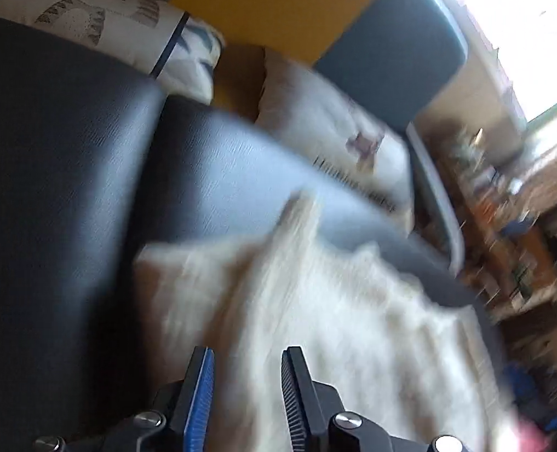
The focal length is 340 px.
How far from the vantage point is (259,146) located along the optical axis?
0.334 meters

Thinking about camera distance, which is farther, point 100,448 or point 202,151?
point 202,151

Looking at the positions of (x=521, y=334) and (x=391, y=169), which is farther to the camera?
(x=521, y=334)

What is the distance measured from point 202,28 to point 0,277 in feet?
2.068

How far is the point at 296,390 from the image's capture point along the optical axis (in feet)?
0.310

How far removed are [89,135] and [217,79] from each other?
57.3cm

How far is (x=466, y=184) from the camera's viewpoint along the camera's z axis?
1.239 m

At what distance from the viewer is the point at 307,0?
0.670 meters

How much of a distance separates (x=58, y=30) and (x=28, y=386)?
508mm

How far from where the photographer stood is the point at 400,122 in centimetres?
95.9

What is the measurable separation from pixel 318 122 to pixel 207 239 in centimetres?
52.8

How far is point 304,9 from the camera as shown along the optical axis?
68.5cm

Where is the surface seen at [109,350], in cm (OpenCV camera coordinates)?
(-8.7, 6.3, 15.0)

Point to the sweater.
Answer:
(365, 349)

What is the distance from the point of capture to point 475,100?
4.028 feet

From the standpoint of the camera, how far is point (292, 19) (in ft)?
2.301

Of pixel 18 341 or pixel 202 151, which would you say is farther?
pixel 202 151

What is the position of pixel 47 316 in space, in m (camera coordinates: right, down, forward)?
(-0.114, 0.043, 0.134)
